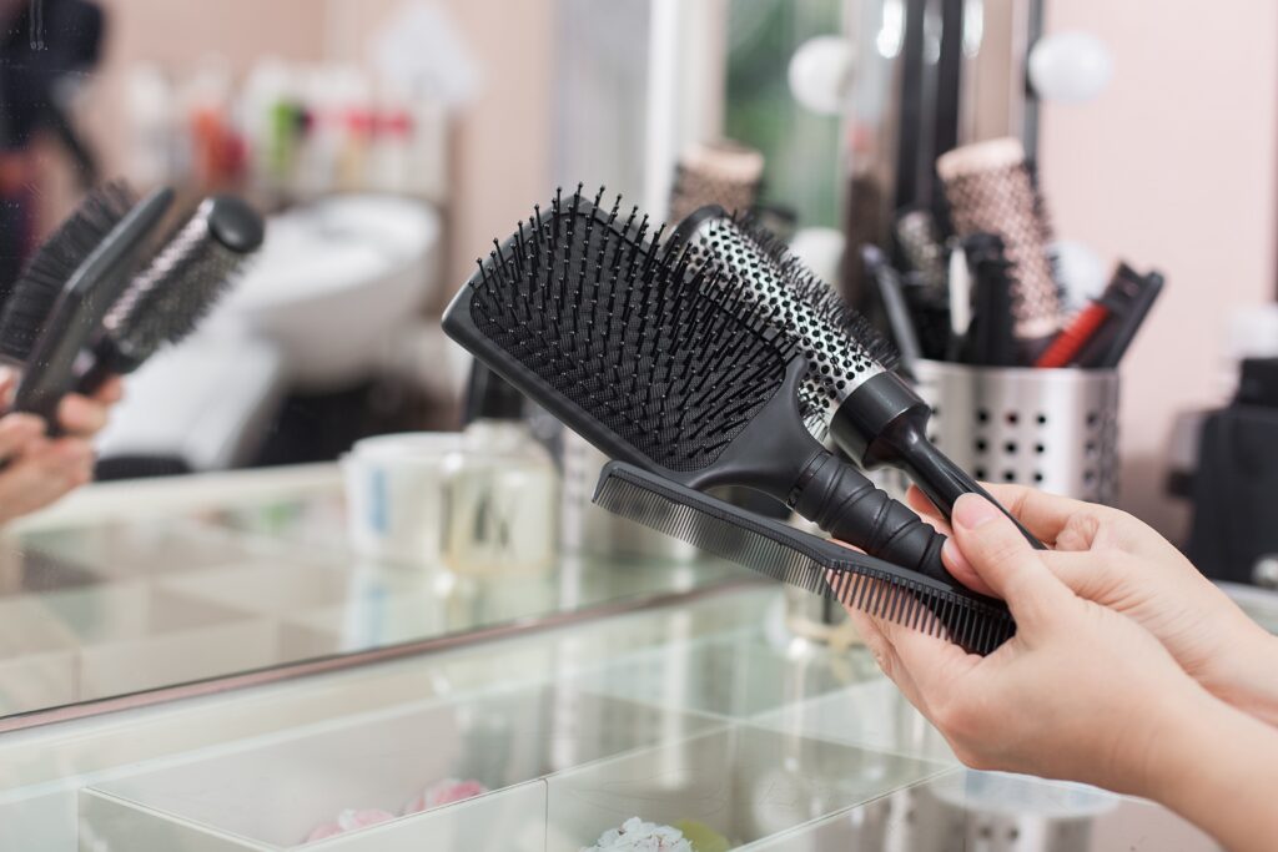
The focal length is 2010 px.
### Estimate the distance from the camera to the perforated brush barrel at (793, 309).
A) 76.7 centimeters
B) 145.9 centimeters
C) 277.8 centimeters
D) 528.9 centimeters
A

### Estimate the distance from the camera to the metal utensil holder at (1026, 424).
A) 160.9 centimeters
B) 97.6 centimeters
B

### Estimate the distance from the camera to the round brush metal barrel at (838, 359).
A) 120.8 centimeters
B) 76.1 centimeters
B

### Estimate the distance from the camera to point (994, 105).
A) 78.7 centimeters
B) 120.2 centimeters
B

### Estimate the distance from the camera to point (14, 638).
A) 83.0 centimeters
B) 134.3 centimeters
A

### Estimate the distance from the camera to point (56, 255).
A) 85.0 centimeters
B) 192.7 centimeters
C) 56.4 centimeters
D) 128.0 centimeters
A

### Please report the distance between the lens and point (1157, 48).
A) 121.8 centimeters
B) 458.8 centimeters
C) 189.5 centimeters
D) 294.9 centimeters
A

